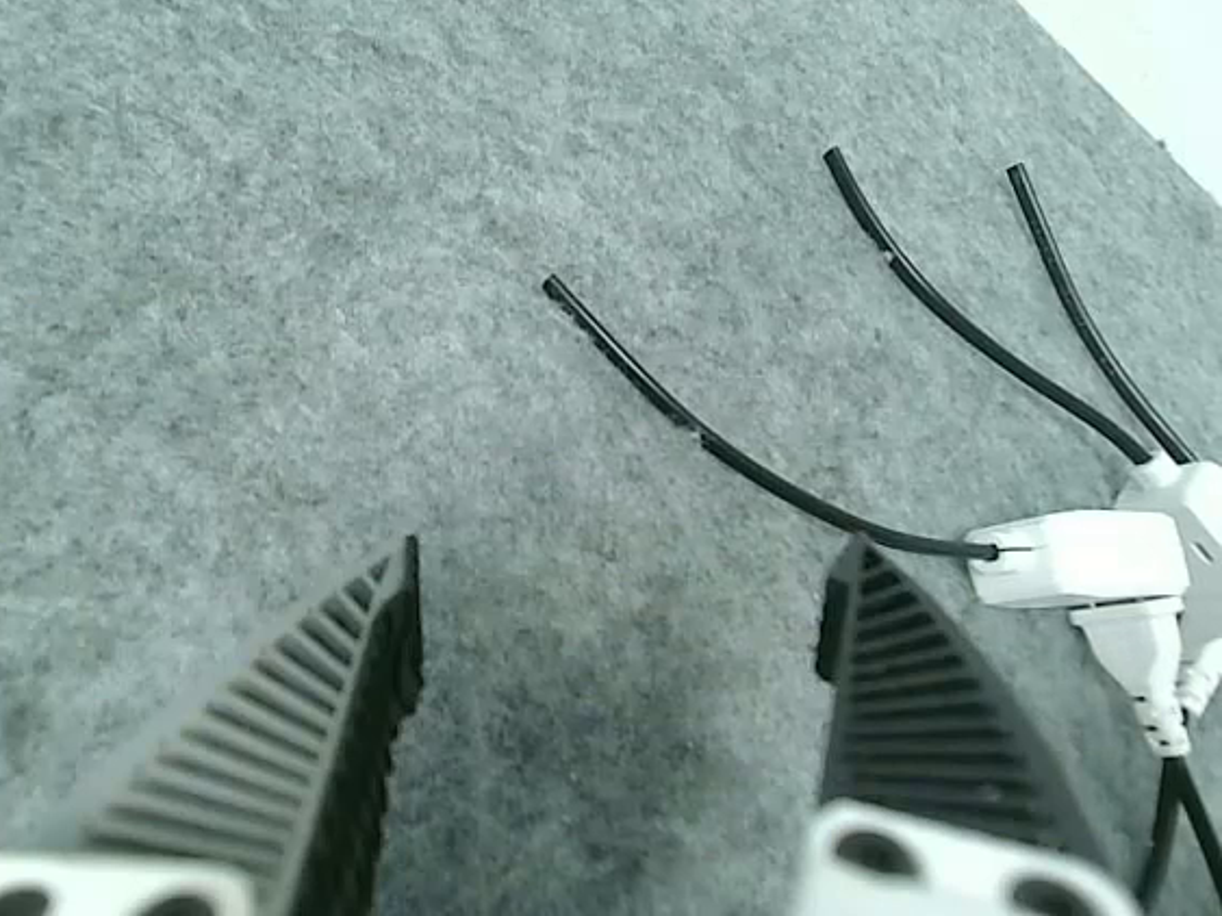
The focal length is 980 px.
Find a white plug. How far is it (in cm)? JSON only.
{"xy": [1060, 558], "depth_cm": 23.0}
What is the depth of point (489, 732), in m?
0.176
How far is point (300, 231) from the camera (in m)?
0.195
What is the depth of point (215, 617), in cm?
16.1
